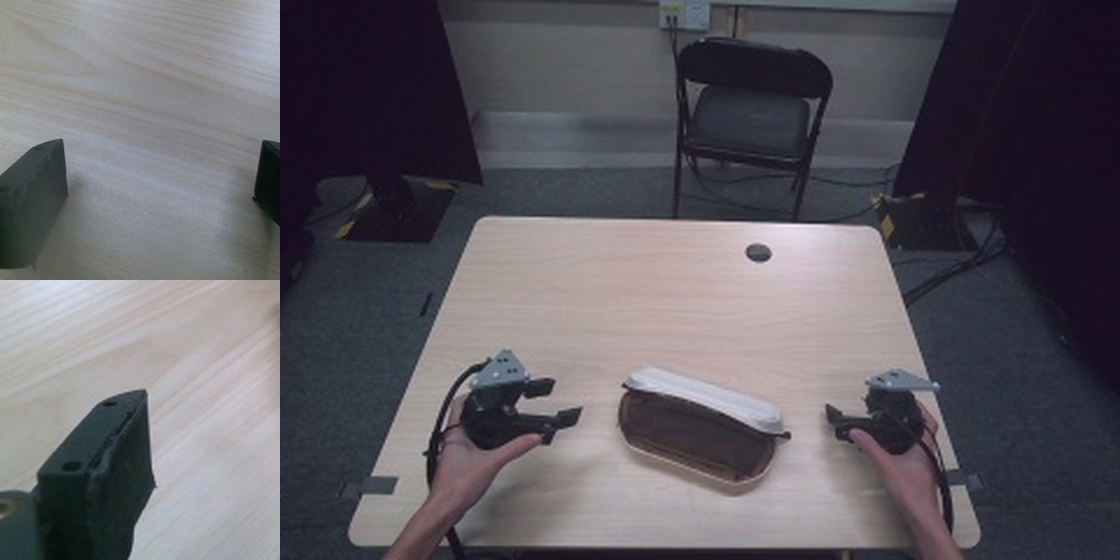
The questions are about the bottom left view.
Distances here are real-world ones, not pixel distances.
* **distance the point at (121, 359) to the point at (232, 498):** 8cm
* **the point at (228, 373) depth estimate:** 20cm
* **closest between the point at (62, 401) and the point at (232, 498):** the point at (232, 498)
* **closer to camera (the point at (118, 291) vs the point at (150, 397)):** the point at (150, 397)
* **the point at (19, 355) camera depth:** 21cm
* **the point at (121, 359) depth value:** 21cm
